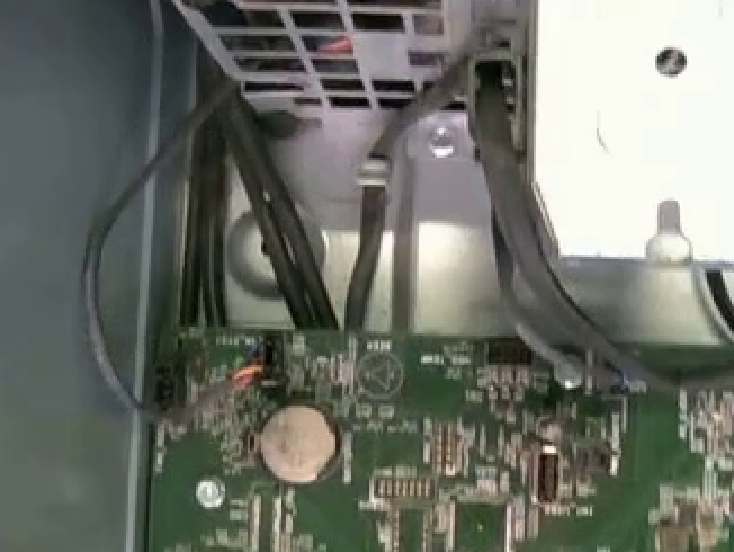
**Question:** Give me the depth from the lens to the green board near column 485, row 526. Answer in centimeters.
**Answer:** Around 23.0 centimeters.

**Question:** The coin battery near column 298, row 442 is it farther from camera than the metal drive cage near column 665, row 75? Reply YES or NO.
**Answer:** YES

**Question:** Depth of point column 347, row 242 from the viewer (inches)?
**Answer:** 10.3 inches or so.

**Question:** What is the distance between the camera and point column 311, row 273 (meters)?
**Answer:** I'd estimate 0.256 meters.

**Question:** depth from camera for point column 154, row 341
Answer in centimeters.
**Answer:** Maybe 24.5 centimeters.

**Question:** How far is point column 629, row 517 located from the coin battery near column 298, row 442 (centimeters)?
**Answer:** That's roughly 8.9 centimeters.

